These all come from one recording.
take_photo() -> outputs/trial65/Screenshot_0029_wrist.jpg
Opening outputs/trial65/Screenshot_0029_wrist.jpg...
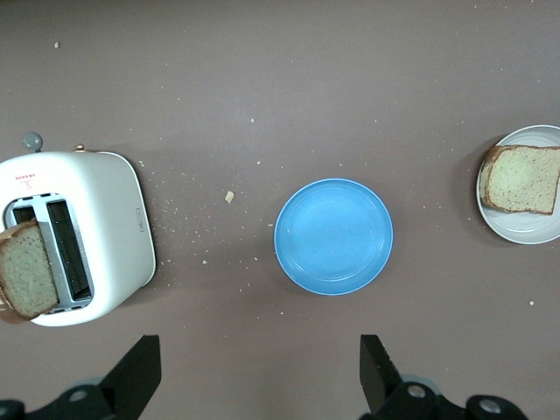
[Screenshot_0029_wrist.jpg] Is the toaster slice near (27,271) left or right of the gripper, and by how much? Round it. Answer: 28 cm left
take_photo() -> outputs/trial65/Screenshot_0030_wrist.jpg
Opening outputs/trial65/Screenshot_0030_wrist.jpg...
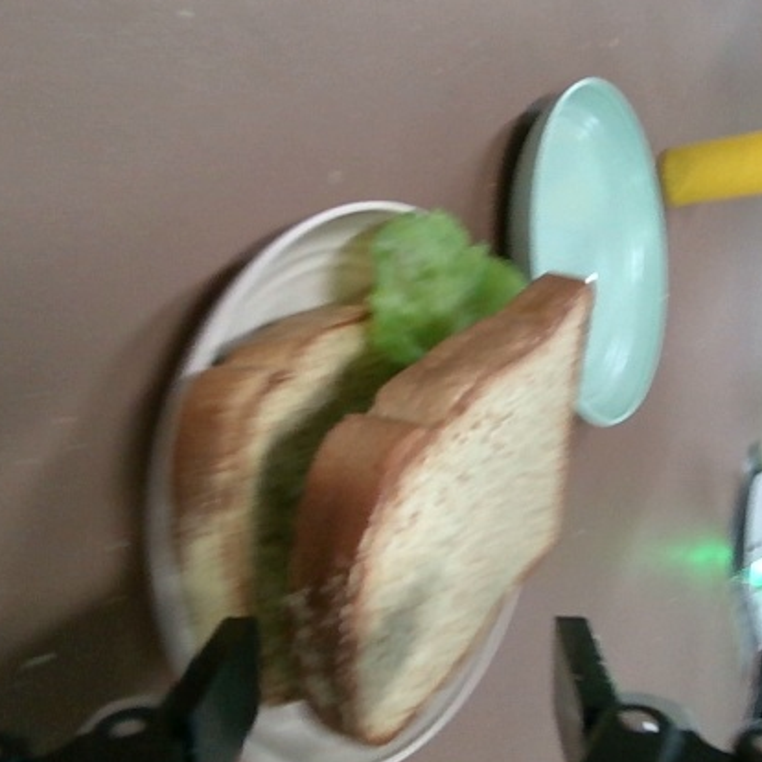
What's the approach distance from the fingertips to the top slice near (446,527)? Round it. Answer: 3 cm
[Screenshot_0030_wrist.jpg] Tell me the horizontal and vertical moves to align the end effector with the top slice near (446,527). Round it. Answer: 1 cm right; 2 cm up
